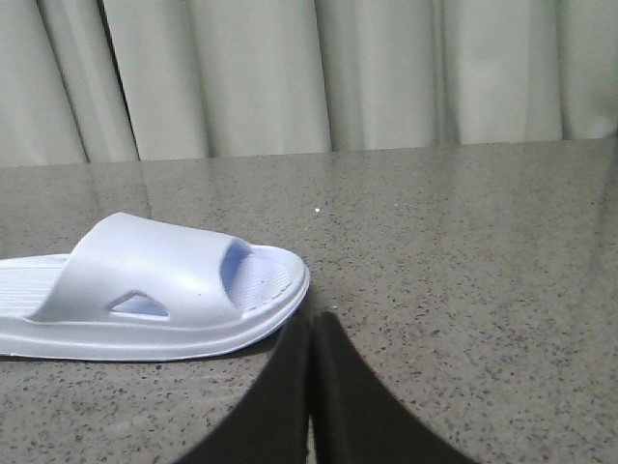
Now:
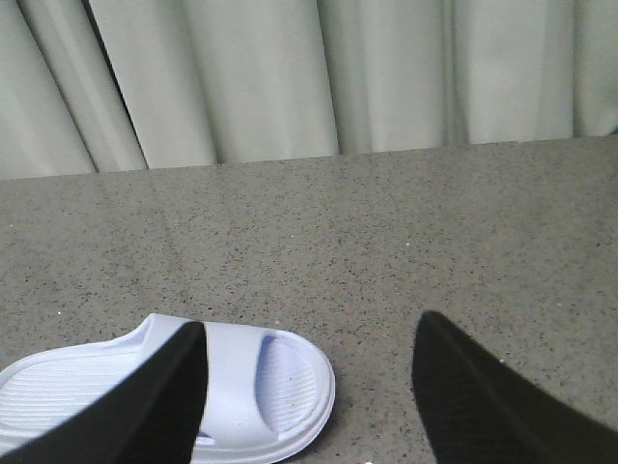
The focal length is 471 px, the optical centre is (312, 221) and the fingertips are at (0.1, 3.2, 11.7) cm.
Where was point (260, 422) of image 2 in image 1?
[223, 296]
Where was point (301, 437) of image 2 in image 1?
[268, 317]
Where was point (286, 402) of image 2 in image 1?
[256, 298]
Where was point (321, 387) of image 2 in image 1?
[294, 274]
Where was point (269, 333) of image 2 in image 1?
[243, 245]
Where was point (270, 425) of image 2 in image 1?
[234, 304]
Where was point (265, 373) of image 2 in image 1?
[236, 281]
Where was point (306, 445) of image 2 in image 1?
[272, 329]
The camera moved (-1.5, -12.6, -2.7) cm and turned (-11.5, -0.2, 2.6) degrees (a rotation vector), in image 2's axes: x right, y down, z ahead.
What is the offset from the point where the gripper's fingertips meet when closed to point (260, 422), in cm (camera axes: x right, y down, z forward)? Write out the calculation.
Match in image 1: (223, 296)
Lens distortion: small
Without the rotation = (223, 296) rotated by (11.5, 0.2, -2.6) degrees = (227, 205)
Disparity in y = 205 − 422 = -217 px
Pixels from centre = 205 − 221 = -16 px
Depth = (focal length × move down − pixels from centre × move ahead) ÷ disparity = (471 × (-12.6) − (-16) × (-2.7)) ÷ (-217) = (-5934.6 − 43.2) ÷ (-217) = -5977.8 ÷ (-217) = 27.5 cm
Right of the camera = (x − centre x) × depth ÷ focal length = (260 − 312) × 27.5 ÷ 471 = -3.0 cm
Down from the camera = (y − centre y) × depth ÷ focal length = (422 − 221) × 27.5 ÷ 471 = 11.7 cm
From the fingertips = (right, down, depth) − fingertips = (-3.0, 11.7, 27.5) − (0.1, 3.2, 11.7) = (-3.1, 8.5, 15.8) cm
Between the fingers? no
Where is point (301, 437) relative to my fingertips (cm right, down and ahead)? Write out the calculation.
Match in image 1: (268, 317)
Lens distortion: small
Without the rotation = (268, 317) rotated by (11.5, 0.2, -2.6) degrees = (273, 223)
Disparity in y = 223 − 437 = -214 px
Pixels from centre = 223 − 221 = 2 px
Depth = (focal length × move down − pixels from centre × move ahead) ÷ disparity = (471 × (-12.6) − 2 × (-2.7)) ÷ (-214) = (-5934.6 − (-5.4)) ÷ (-214) = -5929.2 ÷ (-214) = 27.7 cm
Right of the camera ≈ -0.6 cm
Down from the camera ≈ 12.5 cm
From the fingertips = (right, down, depth) − fingertips = (-0.6, 12.5, 27.7) − (0.1, 3.2, 11.7) = (-0.7, 9.3, 16.0) cm
Between the fingers? no
